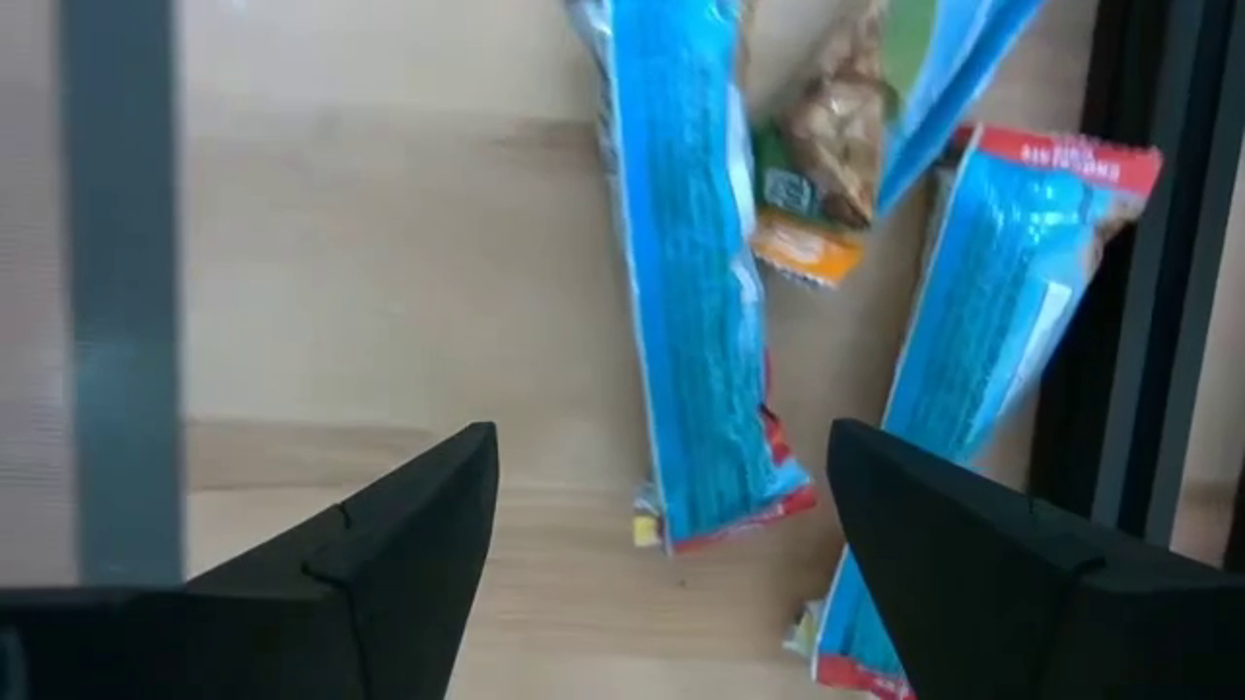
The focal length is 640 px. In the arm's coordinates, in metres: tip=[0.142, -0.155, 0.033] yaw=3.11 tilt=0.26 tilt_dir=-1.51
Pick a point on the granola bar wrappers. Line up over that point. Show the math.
Granola bar wrappers: at (693, 292)
Spot straight below the gripper: (675, 428)
Error right in the image ≈ 0.003 m
Error up in the image ≈ 0.027 m
Image right, in the arm's axes = (cos(yaw), sin(yaw)) = (cos(3.11), sin(3.11)) = (-1.000, 0.032)
Image up, in the arm's axes = (-sin(yaw), cos(yaw)) = (-0.032, -1.000)
Move = error right × image right + error up × image up = 0.003 × (-1.000, 0.032) + 0.027 × (-0.032, -1.000) = (-0.004, -0.027) m
Target = tip + move = (0.142, -0.155) + (-0.004, -0.027) = (0.138, -0.182) m
Length of the move = √((-0.004)² + (-0.027)²) = 0.027 m
Already lined up (within 0.02 m)? 0.027 ≥ 0.02, so no
